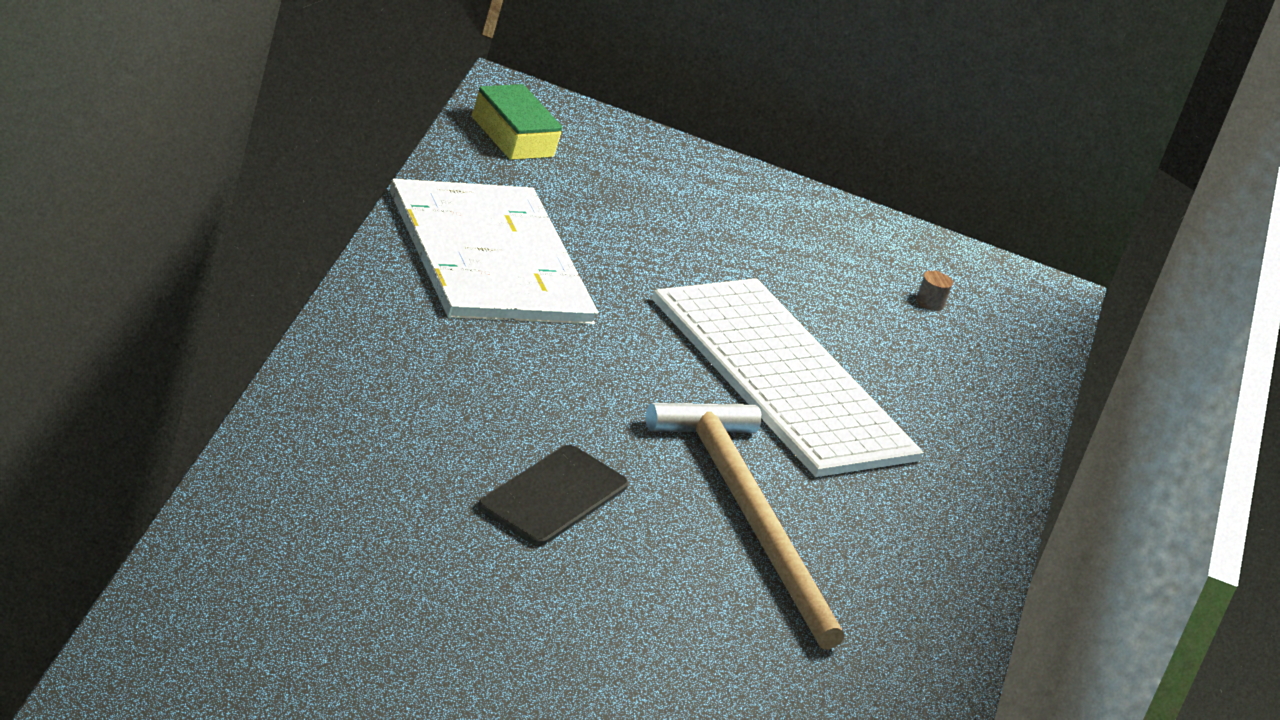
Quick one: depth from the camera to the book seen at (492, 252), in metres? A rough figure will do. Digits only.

3.3

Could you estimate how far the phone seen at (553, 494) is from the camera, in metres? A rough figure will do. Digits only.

3.0

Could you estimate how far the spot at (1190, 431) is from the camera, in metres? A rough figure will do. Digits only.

2.7

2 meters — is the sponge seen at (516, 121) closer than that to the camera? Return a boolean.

false

